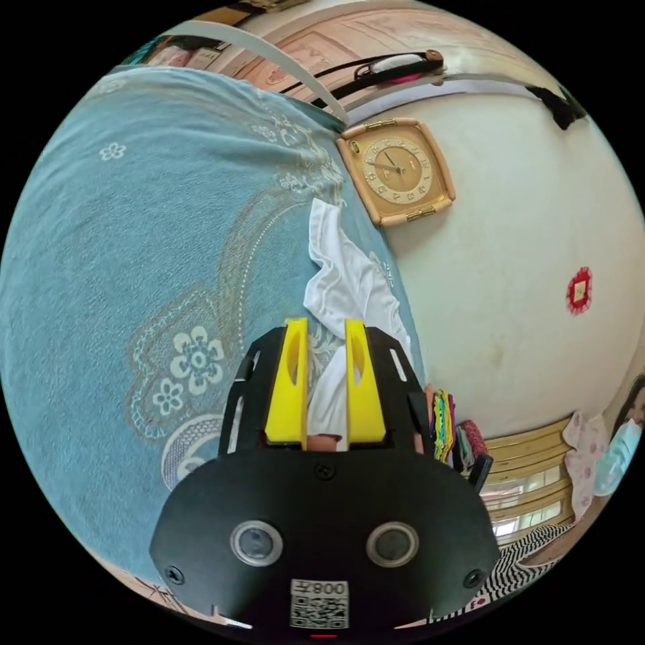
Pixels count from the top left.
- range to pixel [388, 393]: 3.0 inches
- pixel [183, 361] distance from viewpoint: 5.3 inches
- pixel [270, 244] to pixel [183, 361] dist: 7.3 inches
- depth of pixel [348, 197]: 21.5 inches
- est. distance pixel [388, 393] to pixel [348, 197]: 26.2 inches
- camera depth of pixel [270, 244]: 9.6 inches
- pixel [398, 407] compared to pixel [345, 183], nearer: pixel [398, 407]
